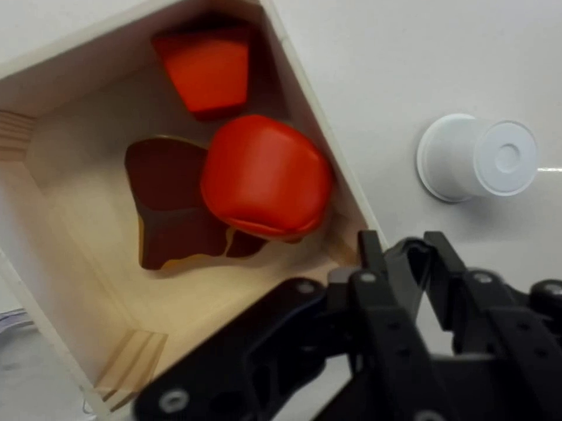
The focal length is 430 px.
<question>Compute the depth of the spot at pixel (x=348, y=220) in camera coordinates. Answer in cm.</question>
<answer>19.4 cm or so.</answer>
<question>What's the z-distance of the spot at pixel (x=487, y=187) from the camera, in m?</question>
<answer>Around 0.196 m.</answer>
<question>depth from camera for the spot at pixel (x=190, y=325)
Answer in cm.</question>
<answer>That's 23.0 cm.</answer>
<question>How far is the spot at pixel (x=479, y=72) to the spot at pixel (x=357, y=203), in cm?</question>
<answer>Roughly 12.9 cm in a straight line.</answer>
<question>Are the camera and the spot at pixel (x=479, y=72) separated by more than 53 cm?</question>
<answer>no</answer>
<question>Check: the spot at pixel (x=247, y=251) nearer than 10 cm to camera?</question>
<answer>no</answer>
